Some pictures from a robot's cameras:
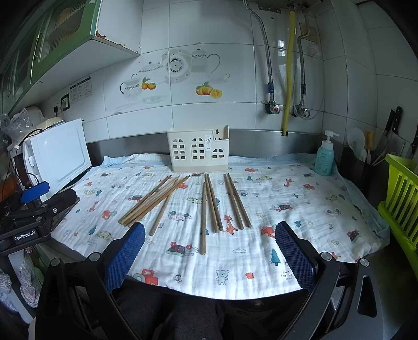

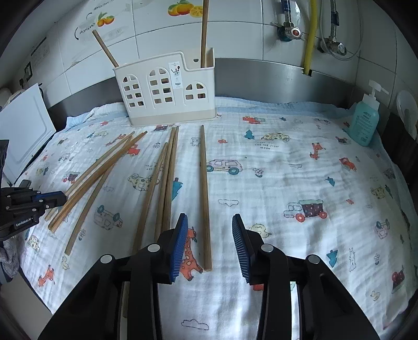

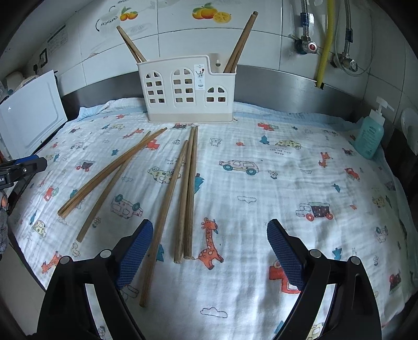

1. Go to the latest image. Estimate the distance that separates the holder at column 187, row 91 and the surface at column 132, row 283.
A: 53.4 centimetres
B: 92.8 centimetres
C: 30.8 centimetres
C
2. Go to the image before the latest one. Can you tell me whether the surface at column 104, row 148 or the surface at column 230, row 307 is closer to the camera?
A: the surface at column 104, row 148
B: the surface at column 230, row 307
B
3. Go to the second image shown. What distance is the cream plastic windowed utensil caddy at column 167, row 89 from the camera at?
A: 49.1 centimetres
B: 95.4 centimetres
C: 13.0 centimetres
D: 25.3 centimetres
D
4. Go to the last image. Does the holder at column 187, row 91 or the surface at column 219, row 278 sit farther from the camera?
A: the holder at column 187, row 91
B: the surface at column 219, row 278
A
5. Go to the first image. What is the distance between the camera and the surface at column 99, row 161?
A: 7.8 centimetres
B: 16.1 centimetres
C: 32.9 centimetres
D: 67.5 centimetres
D
